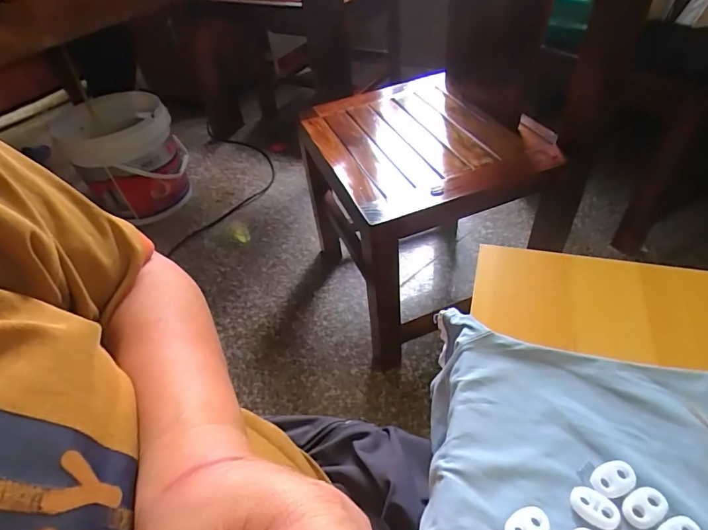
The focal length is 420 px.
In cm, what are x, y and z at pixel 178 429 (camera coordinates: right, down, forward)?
(-7.3, 6.8, 17.6)

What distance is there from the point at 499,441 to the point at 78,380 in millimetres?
217

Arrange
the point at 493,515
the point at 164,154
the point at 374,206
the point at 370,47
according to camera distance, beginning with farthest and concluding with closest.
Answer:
the point at 370,47 > the point at 164,154 > the point at 374,206 > the point at 493,515

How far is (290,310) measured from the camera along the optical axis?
1.062 metres

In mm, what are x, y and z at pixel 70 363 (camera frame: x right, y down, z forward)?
(-114, 40, 170)

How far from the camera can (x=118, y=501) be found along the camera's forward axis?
0.526 feet

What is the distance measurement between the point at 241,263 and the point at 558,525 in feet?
3.581

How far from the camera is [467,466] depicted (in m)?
0.236

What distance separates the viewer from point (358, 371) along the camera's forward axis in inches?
35.97

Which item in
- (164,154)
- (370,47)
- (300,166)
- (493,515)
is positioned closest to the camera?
(493,515)

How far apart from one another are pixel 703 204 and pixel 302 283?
3.294ft

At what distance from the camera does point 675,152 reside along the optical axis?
3.239 ft

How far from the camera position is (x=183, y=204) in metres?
1.469

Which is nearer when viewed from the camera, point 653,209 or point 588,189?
point 653,209

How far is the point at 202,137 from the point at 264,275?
3.981ft

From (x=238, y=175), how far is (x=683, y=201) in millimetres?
1371

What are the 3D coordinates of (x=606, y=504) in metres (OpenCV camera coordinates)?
(0.127, 0.121, 0.213)

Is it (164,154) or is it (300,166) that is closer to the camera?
(164,154)

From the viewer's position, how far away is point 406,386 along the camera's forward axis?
2.853 feet

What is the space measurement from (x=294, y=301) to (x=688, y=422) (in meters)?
0.905

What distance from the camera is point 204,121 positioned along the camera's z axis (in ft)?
6.571

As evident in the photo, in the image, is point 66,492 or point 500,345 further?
point 500,345

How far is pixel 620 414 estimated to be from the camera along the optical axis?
0.249 metres
